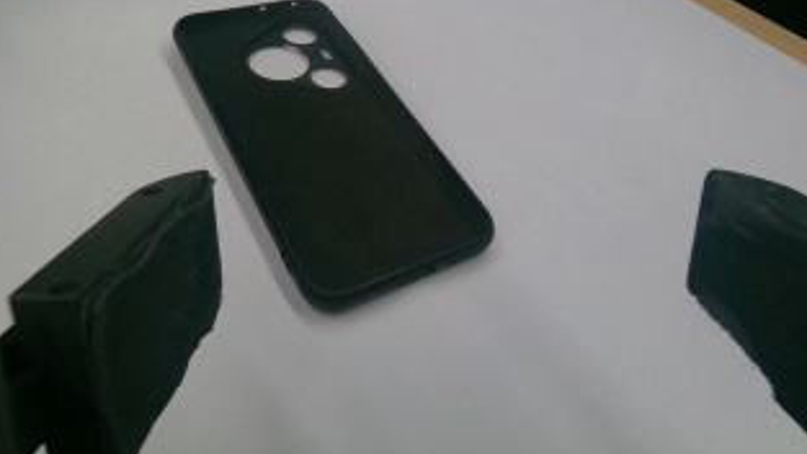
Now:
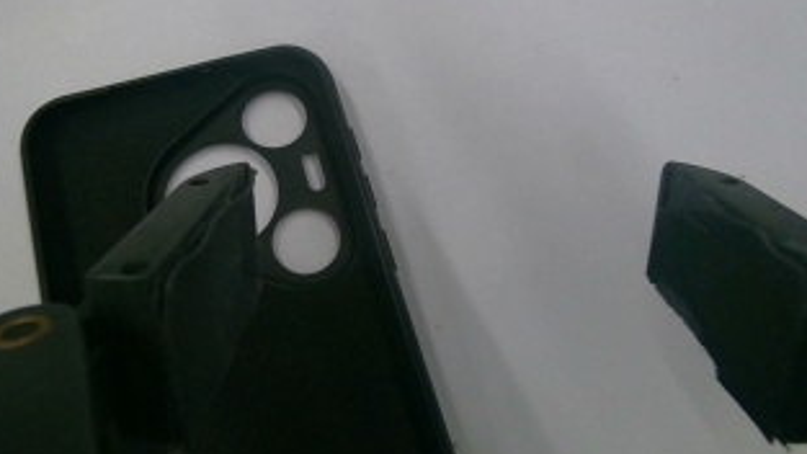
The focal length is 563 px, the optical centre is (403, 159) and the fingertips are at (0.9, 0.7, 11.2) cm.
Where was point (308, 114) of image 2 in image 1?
[319, 34]
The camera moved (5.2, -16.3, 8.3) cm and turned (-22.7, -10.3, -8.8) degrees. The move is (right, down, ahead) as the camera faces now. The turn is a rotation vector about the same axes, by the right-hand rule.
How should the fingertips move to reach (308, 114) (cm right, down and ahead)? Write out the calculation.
Same point in image 1: (319, 34)
Lens distortion: small
With the camera's turn undone = (319, 34) rotated by (22.7, 10.3, 8.8) degrees = (459, -242)
Disparity in y = -242 - 114 = -356 px
Pixels from centre = -242 - 159 = -401 px
Depth = (focal length * move down - pixels from centre * move ahead) / disparity = (563 * (-16.3) - (-401) * 8.3) / (-356) = (-9176.9 - (-3328.3)) / (-356) = -5848.6 / (-356) = 16.4 cm
Right of the camera = (x - centre x) * depth / focal length = (308 - 403) * 16.4 / 563 = -2.8 cm
Down from the camera = (y - centre y) * depth / focal length = (114 - 159) * 16.4 / 563 = -1.3 cm
Offset = (right, down, depth) - fingertips = (-2.8, -1.3, 16.4) - (0.9, 0.7, 11.2) = (-3.7, -2.0, 5.2) cm
Between the fingers? no
